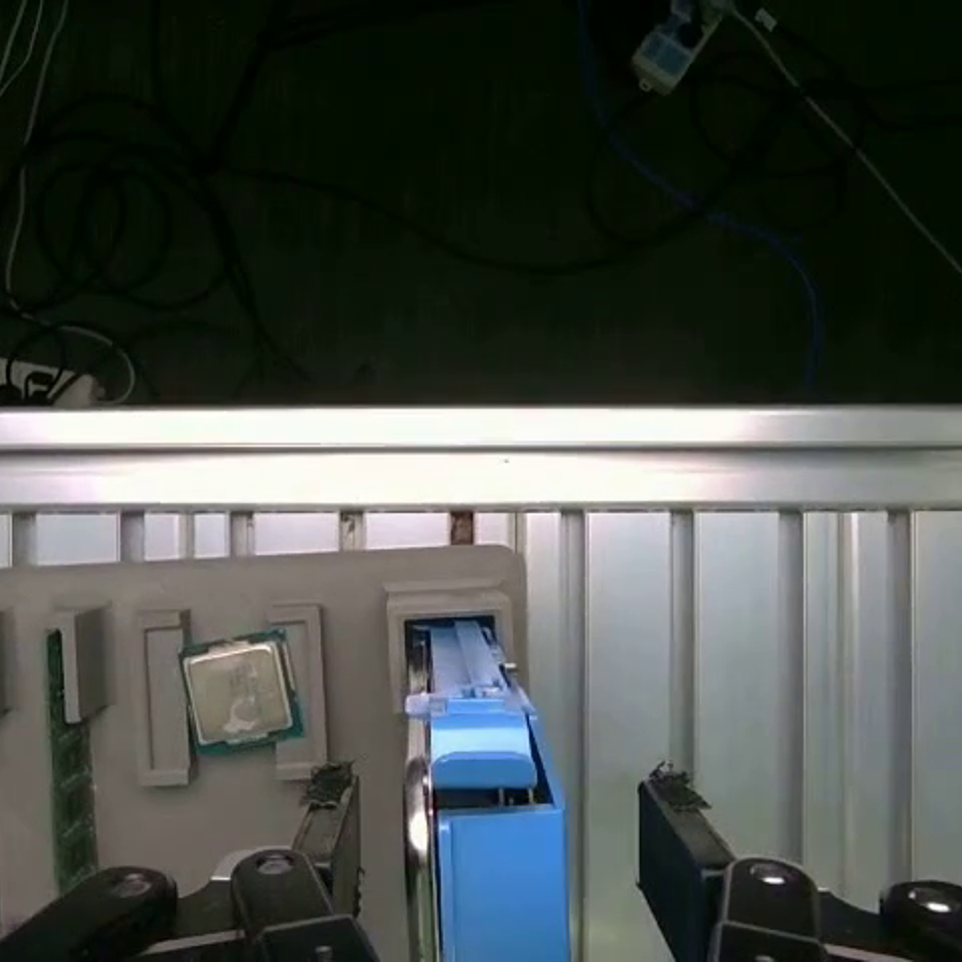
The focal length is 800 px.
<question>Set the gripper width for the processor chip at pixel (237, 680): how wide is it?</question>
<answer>3.4 centimeters</answer>
